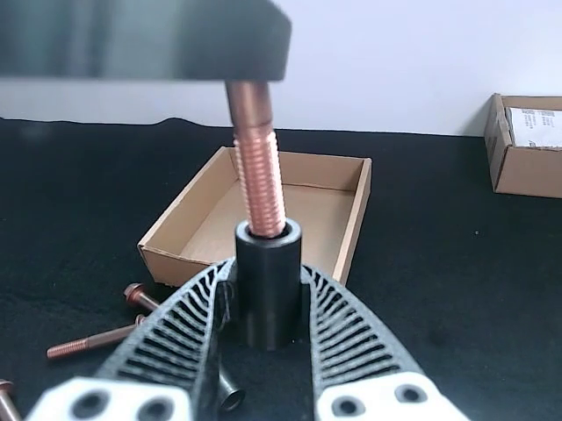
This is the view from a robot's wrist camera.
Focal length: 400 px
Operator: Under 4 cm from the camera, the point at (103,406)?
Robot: no
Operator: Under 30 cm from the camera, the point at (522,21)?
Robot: no
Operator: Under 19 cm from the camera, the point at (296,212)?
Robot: no
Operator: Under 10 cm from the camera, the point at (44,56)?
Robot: yes
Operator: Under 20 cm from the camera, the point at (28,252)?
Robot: no
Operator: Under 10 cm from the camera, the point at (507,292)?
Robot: no
